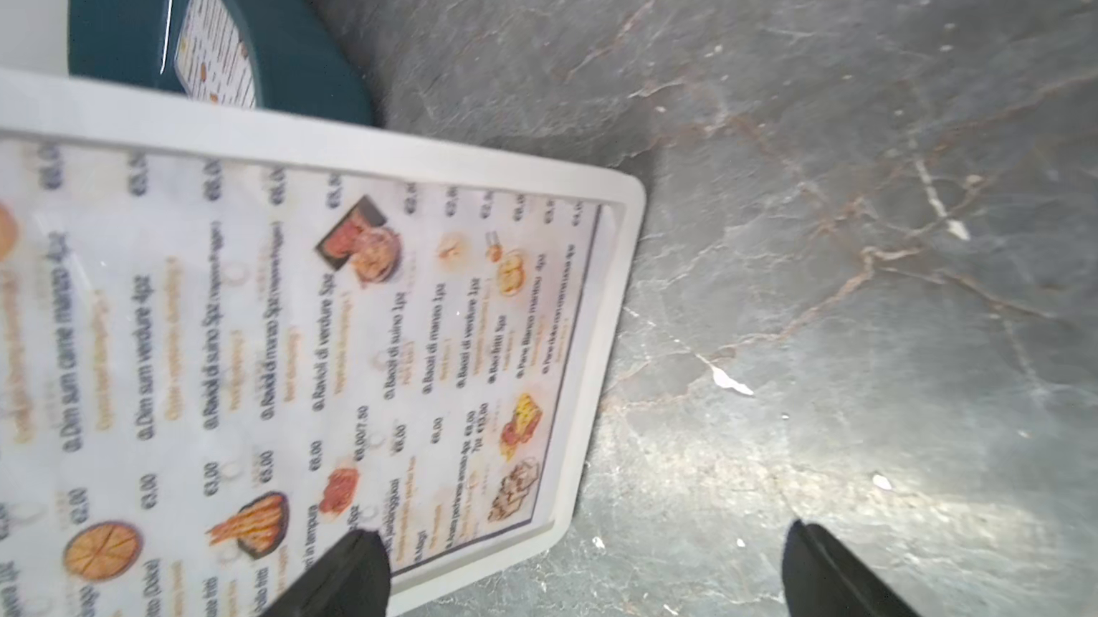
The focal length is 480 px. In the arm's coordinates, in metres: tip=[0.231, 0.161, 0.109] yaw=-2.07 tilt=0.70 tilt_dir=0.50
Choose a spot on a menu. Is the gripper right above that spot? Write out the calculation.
Menu: at (234, 360)
Spot straight below the gripper: (749, 397)
Error right in the image ~ -0.090 m
Error up in the image ~ 0.027 m
Image right, in the arm's axes = (cos(yaw), sin(yaw)) = (cos(-2.07), sin(-2.07)) = (-0.479, -0.878)
Image up, in the arm's axes = (-sin(yaw), cos(yaw)) = (0.878, -0.479)
Move = error right * image right + error up * image up = -0.090 * (-0.479, -0.878) + 0.027 * (0.878, -0.479) = (0.067, 0.066) m
New position = tip + move = (0.231, 0.161) + (0.067, 0.066) = (0.298, 0.227) m
Length of the move = sqrt(0.067**2 + 0.066**2) = 0.094 m
Lined up (within 0.02 m)? 0.094 >= 0.02, so no
